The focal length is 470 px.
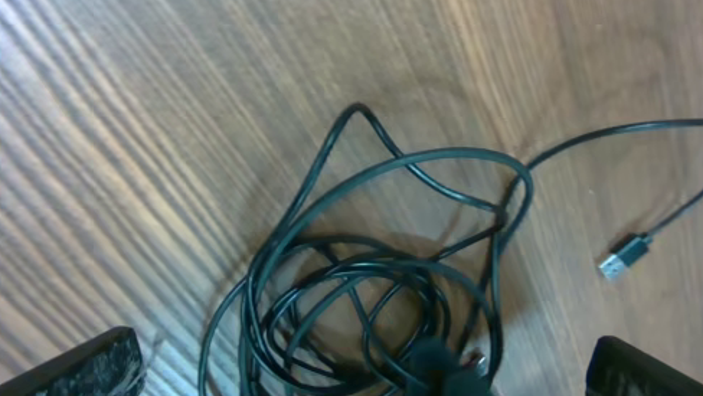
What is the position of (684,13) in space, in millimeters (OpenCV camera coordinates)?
(164, -91, 220)

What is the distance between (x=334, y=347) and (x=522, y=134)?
14.5 centimetres

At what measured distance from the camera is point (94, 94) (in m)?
0.168

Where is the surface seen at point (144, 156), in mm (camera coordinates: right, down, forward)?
(-79, -16, 182)

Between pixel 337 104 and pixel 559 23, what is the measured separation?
4.22 inches

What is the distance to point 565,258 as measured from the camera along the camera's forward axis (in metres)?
0.267

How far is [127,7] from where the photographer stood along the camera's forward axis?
160 mm

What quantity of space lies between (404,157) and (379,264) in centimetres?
5.4

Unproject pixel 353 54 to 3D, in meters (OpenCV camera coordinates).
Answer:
(0.001, -0.058, 0.186)

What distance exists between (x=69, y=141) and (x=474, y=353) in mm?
235

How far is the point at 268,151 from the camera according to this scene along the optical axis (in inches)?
7.63

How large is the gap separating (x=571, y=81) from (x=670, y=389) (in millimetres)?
180

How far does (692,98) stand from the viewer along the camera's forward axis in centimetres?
24.3

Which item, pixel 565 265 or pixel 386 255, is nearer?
pixel 386 255

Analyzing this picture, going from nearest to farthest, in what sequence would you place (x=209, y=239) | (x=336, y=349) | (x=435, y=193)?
(x=209, y=239), (x=435, y=193), (x=336, y=349)

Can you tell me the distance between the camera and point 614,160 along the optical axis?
0.808 ft

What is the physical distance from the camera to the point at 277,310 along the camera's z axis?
22.2 cm

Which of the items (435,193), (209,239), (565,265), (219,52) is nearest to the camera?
(219,52)

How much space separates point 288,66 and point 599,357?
143mm

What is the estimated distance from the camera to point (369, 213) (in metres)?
0.219

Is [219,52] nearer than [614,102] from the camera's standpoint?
Yes

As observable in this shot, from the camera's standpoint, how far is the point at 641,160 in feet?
0.826

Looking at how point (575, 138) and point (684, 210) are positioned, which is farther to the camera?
point (684, 210)
